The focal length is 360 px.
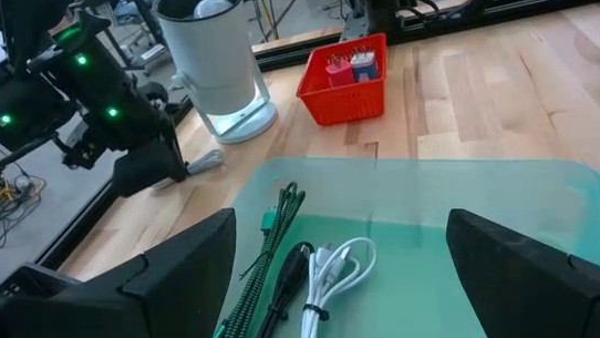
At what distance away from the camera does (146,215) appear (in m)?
0.450

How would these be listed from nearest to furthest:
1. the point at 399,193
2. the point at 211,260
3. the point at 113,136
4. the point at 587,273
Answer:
the point at 587,273 → the point at 211,260 → the point at 399,193 → the point at 113,136

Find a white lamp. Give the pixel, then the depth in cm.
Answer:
(214, 53), 43.0 cm

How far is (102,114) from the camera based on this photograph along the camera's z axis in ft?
1.240

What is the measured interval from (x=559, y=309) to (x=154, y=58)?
4.126m

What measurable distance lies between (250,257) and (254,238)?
0.018 m

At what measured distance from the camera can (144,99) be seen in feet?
1.314

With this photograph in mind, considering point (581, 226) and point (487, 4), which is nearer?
point (581, 226)

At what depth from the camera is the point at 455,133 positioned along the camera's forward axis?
15.14 inches

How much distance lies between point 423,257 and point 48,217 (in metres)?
2.637

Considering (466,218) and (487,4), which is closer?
(466,218)

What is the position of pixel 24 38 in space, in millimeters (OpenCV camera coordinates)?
(-234, -111, 308)

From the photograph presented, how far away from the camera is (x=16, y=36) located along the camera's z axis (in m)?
0.305

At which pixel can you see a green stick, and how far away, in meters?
[269, 235], 0.314 meters

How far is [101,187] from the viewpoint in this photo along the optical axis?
50.0 centimetres

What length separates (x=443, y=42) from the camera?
0.559 m

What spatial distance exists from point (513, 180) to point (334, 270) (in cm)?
17.0

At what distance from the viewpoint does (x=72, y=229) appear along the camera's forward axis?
1.454ft

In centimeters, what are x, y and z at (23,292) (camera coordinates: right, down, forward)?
(-26.2, 11.7, 34.7)

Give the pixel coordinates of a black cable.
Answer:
[285,280]
